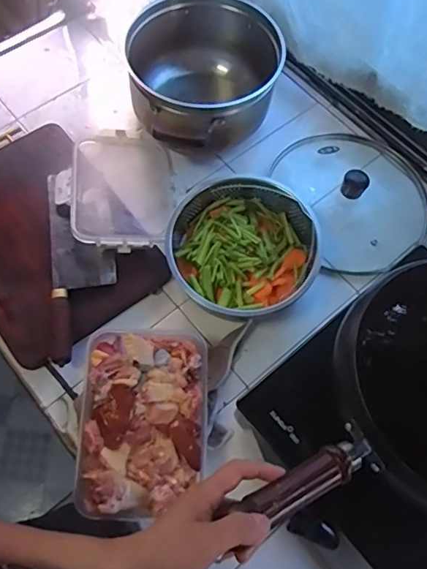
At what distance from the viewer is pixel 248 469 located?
0.436 meters

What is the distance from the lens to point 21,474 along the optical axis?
1.298 metres

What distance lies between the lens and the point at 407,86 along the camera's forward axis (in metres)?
0.781

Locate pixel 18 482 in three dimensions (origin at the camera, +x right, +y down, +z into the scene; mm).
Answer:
(-486, 492, 1291)

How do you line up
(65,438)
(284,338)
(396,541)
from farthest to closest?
(284,338) → (65,438) → (396,541)

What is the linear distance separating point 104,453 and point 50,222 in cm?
34.0

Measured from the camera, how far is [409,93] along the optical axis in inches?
30.82

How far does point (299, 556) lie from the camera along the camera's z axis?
644 mm

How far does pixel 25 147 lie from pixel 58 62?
8.62 inches

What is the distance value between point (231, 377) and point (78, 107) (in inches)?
21.18

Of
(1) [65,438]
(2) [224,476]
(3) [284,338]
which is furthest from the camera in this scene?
(3) [284,338]

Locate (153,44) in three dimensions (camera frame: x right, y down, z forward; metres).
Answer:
(-0.099, -0.397, 0.839)

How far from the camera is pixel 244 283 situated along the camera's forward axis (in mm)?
732

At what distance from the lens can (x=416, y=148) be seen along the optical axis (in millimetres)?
842

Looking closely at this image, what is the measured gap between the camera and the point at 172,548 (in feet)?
1.252

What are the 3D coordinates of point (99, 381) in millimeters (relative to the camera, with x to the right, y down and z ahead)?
(-139, 118, 632)

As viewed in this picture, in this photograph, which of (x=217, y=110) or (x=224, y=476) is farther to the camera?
(x=217, y=110)

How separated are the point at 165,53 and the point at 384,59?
0.349 metres

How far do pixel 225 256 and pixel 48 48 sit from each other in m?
0.548

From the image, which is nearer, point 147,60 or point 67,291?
point 67,291

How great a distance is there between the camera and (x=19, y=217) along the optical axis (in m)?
0.760

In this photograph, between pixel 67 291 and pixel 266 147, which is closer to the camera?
pixel 67 291

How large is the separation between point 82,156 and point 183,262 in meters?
0.245
